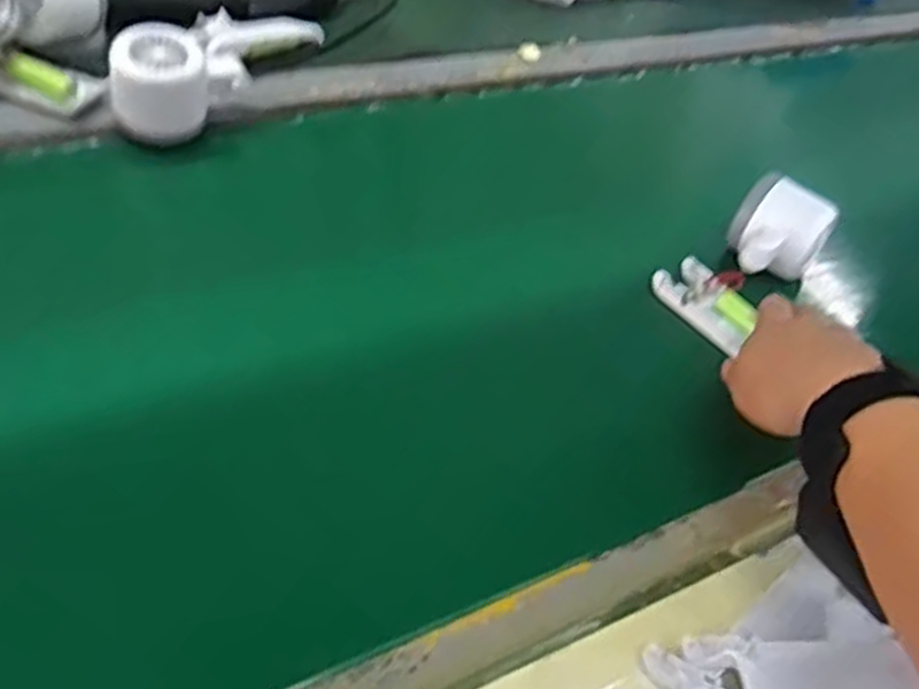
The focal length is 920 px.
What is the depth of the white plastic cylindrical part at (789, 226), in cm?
60.6
